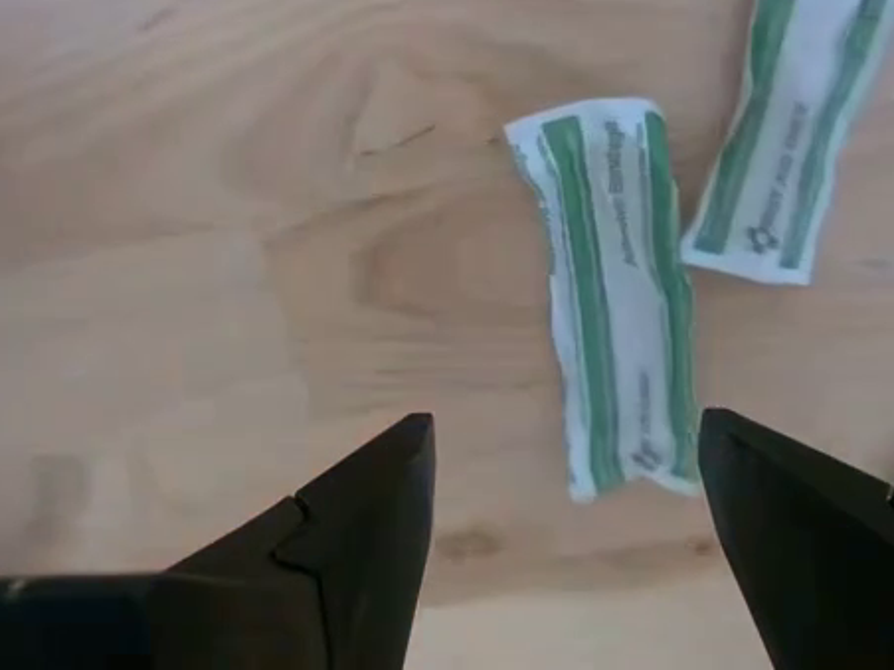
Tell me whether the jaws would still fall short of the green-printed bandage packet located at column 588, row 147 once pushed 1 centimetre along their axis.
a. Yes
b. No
a. Yes
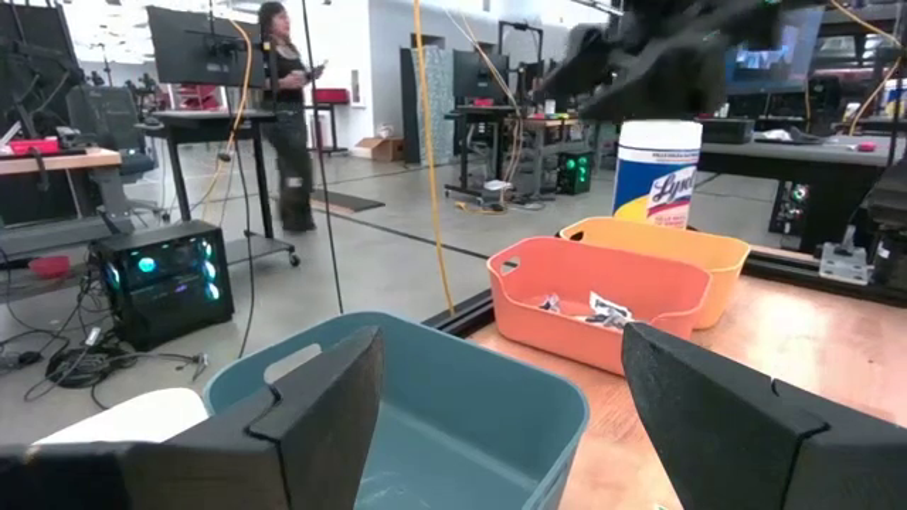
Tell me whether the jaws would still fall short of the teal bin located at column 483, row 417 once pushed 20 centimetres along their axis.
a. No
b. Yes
a. No
